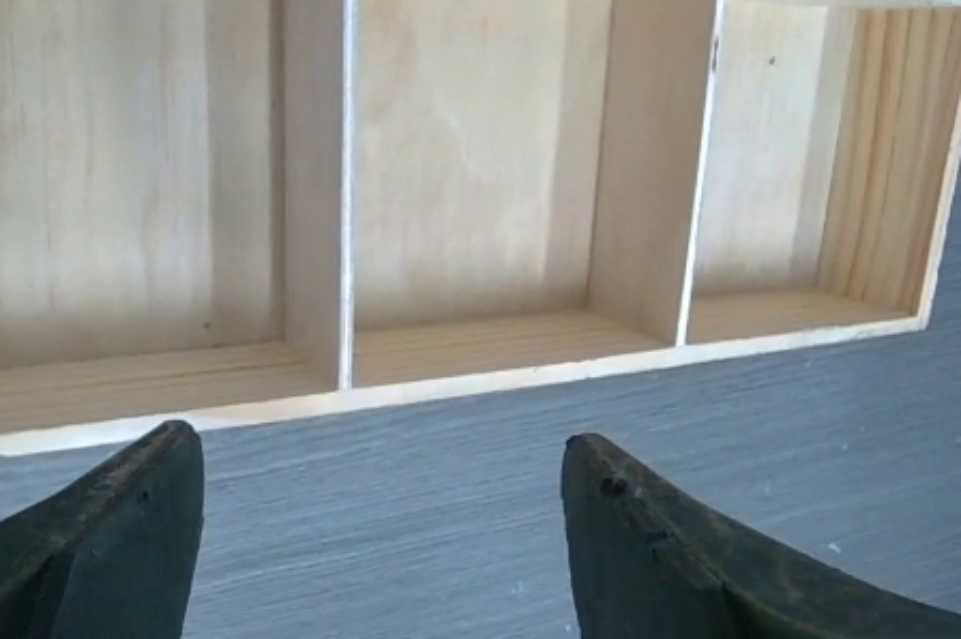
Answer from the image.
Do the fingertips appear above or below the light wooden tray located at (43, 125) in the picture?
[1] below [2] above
1
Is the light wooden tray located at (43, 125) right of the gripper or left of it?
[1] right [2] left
2
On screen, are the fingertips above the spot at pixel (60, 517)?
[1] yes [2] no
1
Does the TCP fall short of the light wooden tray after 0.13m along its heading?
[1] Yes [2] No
2
